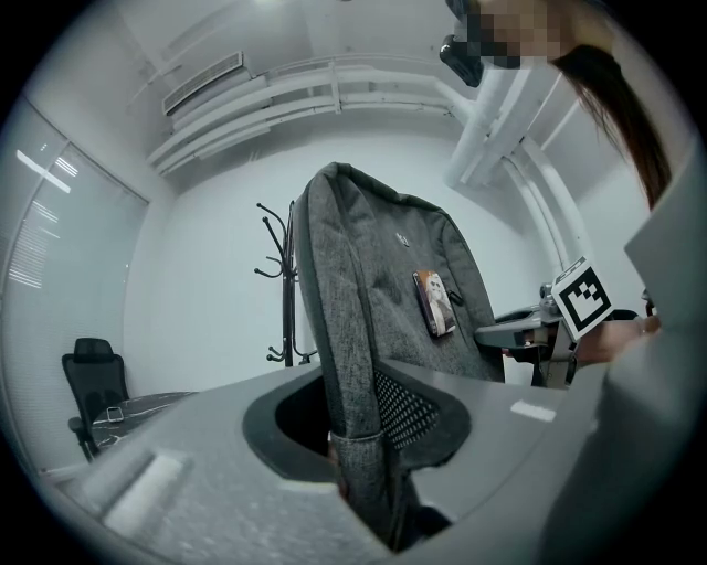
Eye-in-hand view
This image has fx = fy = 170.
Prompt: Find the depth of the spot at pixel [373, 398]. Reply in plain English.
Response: About 0.081 metres from the camera.

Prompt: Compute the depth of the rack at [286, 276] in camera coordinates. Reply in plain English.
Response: The camera is 0.640 metres from the rack at [286, 276].

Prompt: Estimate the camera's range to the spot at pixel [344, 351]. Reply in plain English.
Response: Around 0.085 metres.

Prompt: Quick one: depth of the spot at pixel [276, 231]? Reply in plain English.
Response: It's 1.013 metres away.

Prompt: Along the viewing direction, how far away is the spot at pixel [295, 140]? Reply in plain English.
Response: Roughly 1.286 metres.

